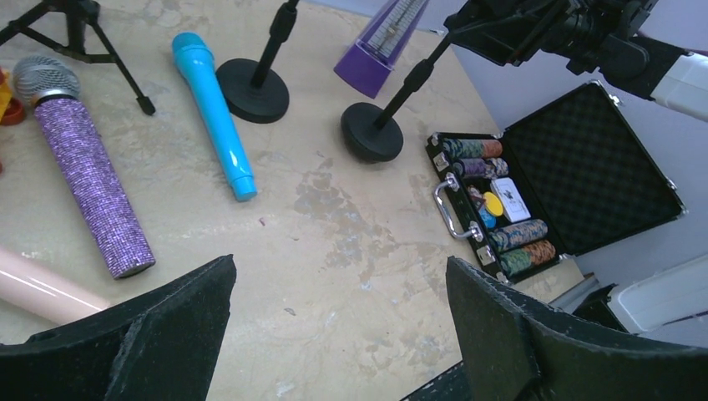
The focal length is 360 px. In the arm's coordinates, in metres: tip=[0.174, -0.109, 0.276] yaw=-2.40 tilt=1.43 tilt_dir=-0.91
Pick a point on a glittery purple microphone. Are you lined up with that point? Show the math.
Glittery purple microphone: pixel (45, 79)
Spot straight below the gripper: (208, 359)
Error right in the image ≈ -0.208 m
Error up in the image ≈ 0.223 m
Image right, in the arm's axes = (cos(yaw), sin(yaw)) = (cos(-2.40), sin(-2.40)) = (-0.737, -0.675)
Image up, in the arm's axes = (-sin(yaw), cos(yaw)) = (0.675, -0.737)
Move = error right * image right + error up * image up = -0.208 * (-0.737, -0.675) + 0.223 * (0.675, -0.737) = (0.304, -0.024) m
Goal = tip + move = (0.174, -0.109) + (0.304, -0.024) = (0.478, -0.133) m
Distance to move = sqrt(0.304^2 + (-0.024)^2) = 0.305 m
Lined up (within 0.02 m)? 0.305 >= 0.02, so no
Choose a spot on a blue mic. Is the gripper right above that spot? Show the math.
Blue mic: pixel (190, 50)
Spot straight below the gripper: (208, 359)
Error right in the image ≈ -0.106 m
Error up in the image ≈ 0.344 m
Image right, in the arm's axes = (cos(yaw), sin(yaw)) = (cos(-2.40), sin(-2.40)) = (-0.737, -0.675)
Image up, in the arm's axes = (-sin(yaw), cos(yaw)) = (0.675, -0.737)
Move = error right * image right + error up * image up = -0.106 * (-0.737, -0.675) + 0.344 * (0.675, -0.737) = (0.310, -0.182) m
Goal = tip + move = (0.174, -0.109) + (0.310, -0.182) = (0.484, -0.291) m
Distance to move = sqrt(0.310^2 + (-0.182)^2) = 0.359 m
Lined up (within 0.02 m)? 0.359 >= 0.02, so no
